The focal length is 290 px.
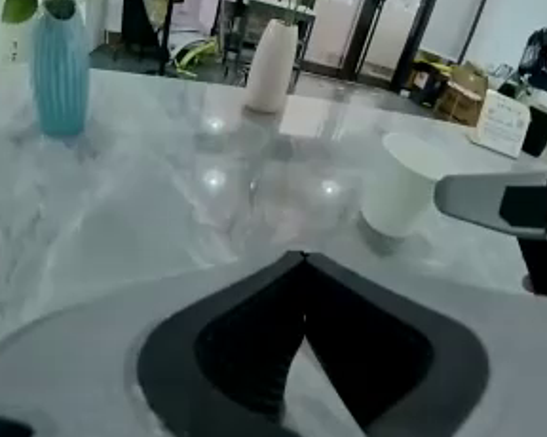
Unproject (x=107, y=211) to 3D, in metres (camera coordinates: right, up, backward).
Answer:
(-0.121, -0.001, -0.205)

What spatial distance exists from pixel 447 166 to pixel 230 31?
9.550 ft

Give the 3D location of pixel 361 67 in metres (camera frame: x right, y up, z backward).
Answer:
(1.119, 1.855, -3.139)

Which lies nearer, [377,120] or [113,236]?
[113,236]

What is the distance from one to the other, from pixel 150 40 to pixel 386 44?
2805 millimetres

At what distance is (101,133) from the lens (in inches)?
10.33

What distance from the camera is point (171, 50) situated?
7.208 feet

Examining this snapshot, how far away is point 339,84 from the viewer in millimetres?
3128

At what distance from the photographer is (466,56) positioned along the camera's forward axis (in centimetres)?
315.0

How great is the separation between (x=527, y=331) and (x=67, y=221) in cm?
35.5

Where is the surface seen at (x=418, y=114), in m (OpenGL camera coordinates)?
(1.778, 1.170, -3.061)

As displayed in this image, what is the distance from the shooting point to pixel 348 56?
3010mm

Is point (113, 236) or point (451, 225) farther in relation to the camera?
point (451, 225)

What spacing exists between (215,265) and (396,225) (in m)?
0.152

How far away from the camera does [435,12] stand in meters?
2.714

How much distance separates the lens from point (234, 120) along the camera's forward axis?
344 mm

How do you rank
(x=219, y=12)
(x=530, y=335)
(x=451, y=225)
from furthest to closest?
(x=219, y=12) → (x=451, y=225) → (x=530, y=335)

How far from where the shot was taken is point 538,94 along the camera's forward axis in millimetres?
1536

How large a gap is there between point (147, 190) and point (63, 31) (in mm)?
149

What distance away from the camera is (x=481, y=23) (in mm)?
2757

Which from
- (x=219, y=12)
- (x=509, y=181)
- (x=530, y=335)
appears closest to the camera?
(x=509, y=181)

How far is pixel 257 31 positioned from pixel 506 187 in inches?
123.62
